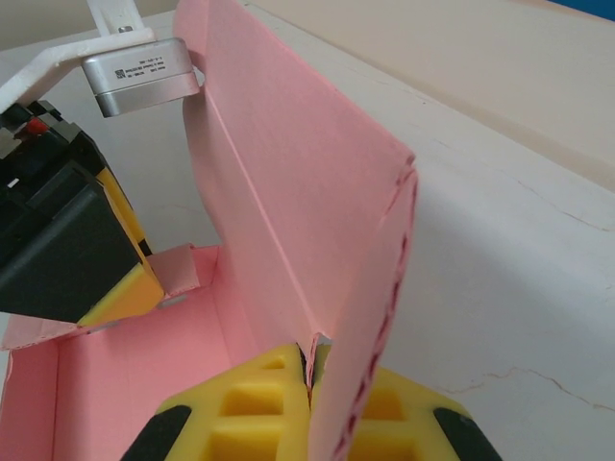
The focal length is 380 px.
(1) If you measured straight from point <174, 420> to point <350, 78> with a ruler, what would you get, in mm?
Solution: 478 mm
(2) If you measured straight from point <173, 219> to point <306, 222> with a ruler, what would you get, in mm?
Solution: 237 mm
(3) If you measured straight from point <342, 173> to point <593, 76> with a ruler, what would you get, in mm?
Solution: 387 mm
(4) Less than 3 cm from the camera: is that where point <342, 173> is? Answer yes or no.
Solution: no
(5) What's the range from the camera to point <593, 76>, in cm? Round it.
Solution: 34 cm
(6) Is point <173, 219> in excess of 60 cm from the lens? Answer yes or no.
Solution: no
